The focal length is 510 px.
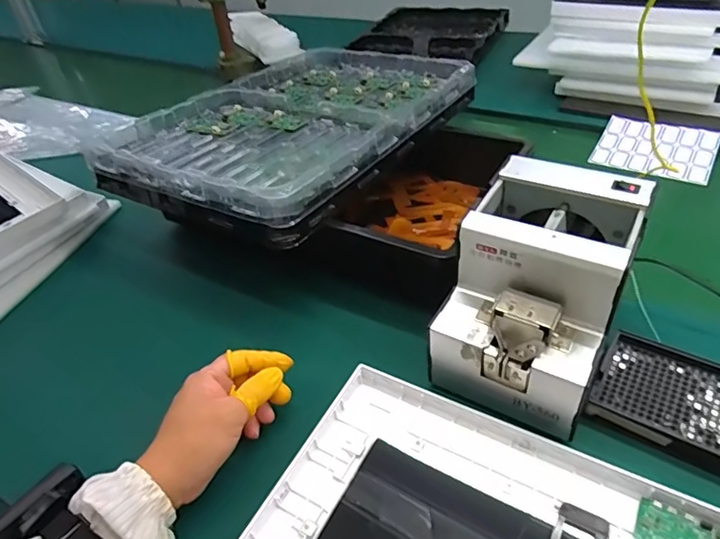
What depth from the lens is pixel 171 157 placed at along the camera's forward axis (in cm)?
63.5

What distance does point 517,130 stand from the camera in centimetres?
88.6

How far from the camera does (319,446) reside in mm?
424

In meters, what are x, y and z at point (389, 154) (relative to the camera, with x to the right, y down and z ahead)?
(0.036, -0.139, 0.613)

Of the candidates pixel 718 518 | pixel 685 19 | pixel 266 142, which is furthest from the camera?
pixel 685 19

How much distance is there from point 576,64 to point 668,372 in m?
0.628

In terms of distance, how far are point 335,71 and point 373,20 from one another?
66.3 cm

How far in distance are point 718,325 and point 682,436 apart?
0.117m

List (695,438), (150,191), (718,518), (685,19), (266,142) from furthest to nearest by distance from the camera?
(685,19)
(266,142)
(150,191)
(695,438)
(718,518)

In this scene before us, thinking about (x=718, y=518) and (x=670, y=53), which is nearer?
(x=718, y=518)

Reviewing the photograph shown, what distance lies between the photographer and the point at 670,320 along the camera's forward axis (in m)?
0.467

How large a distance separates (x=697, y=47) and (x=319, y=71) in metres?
0.601

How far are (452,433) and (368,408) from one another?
3.04 inches

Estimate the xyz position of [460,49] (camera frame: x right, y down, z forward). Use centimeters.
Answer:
(23.5, -51.3, 118.1)

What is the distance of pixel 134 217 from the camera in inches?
31.98

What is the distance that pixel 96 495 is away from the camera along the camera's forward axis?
33.7 centimetres

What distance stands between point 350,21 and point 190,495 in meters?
1.364

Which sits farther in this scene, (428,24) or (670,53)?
(428,24)

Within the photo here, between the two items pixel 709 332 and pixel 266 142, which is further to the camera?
pixel 266 142

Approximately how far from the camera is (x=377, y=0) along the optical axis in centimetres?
140.5

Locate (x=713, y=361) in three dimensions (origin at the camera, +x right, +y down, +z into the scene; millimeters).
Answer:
(312, 81, 449)

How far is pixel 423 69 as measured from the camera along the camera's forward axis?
33.02 inches

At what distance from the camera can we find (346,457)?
414 mm
